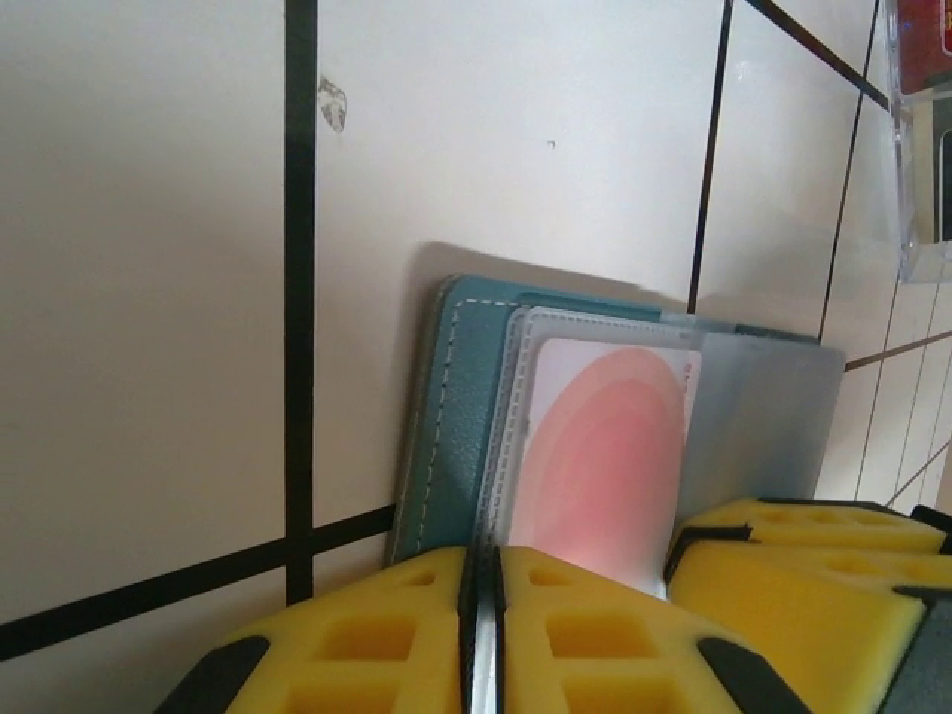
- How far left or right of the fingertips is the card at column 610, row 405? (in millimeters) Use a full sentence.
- The left-right offset of the card at column 610, row 405 with respect to the end effector is 23mm to the right.
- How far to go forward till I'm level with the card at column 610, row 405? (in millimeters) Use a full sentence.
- The card at column 610, row 405 lies ahead of the gripper tips, along the gripper axis, by 22mm.
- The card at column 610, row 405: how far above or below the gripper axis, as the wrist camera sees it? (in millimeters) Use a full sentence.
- The vertical component of the card at column 610, row 405's offset from the gripper axis, in the wrist image, is 18mm up.
